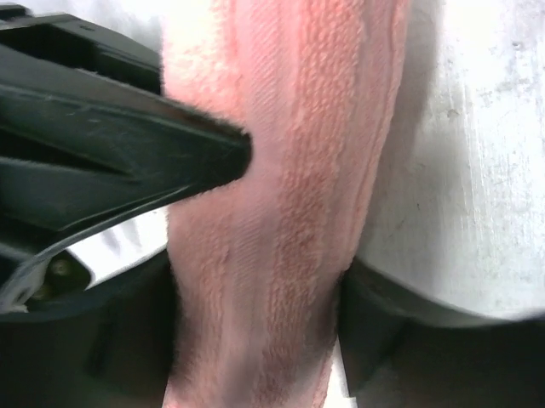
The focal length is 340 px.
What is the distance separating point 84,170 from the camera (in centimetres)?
9.4

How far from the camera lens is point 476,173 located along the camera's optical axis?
11.4 centimetres

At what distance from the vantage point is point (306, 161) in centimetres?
9.3

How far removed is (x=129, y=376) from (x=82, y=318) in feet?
0.101

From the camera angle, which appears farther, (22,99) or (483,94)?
(483,94)

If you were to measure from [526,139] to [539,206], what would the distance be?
0.023 meters

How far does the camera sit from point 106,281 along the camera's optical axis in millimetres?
93

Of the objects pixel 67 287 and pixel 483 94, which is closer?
pixel 483 94

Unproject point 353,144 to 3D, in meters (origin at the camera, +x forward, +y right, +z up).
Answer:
(0.098, 0.024, 0.019)

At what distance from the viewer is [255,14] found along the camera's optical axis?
81mm

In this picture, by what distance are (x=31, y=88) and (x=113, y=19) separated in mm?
114

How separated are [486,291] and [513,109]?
66 mm

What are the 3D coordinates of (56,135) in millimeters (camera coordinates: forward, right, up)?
(88, -57, 19)

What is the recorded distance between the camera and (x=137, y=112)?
0.288ft

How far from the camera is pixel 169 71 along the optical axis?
3.63 inches

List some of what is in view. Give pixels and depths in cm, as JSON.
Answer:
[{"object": "pink towel", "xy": [281, 212], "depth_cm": 9.6}]

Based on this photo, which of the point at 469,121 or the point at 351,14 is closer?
the point at 351,14

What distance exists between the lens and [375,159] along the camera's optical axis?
10.8 centimetres
